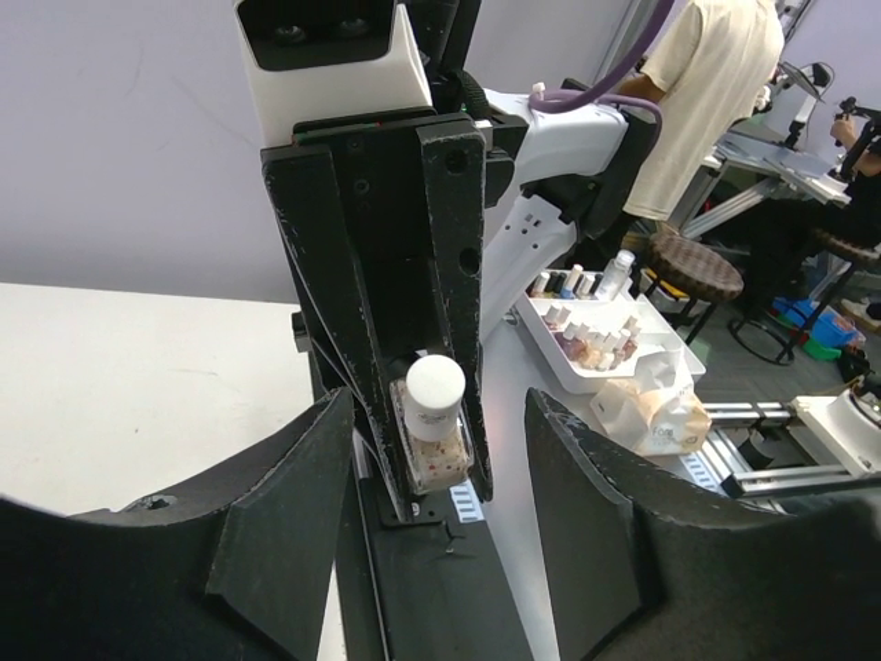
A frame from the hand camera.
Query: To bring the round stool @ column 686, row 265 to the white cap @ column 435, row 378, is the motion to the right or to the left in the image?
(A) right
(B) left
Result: B
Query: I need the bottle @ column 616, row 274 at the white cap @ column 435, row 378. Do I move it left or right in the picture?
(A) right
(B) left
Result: B
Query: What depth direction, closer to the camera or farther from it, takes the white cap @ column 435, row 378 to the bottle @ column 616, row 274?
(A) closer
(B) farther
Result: B
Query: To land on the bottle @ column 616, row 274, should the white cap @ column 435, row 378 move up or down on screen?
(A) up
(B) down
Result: A
